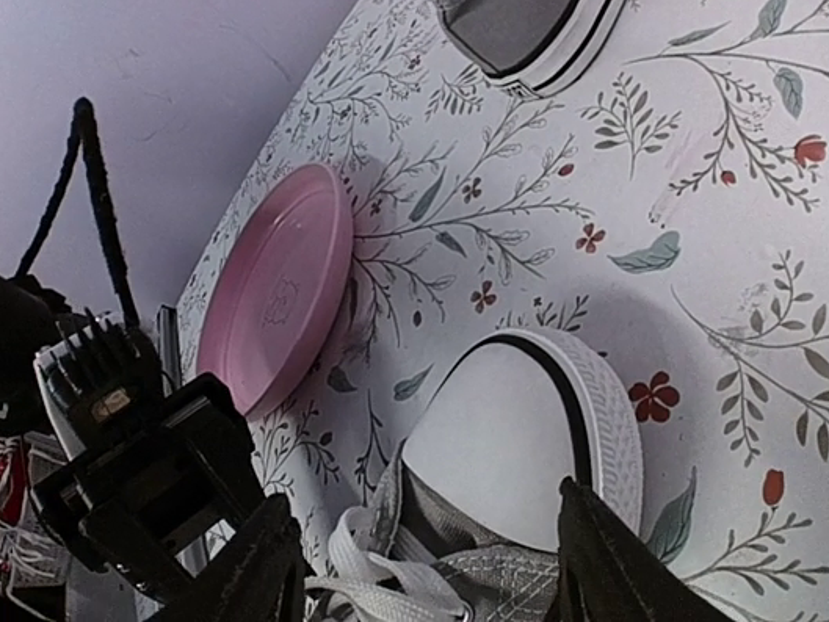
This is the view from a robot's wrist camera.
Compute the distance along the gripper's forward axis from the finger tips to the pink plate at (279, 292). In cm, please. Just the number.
26.5

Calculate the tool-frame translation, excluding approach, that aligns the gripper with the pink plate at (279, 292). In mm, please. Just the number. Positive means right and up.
[-103, -105]

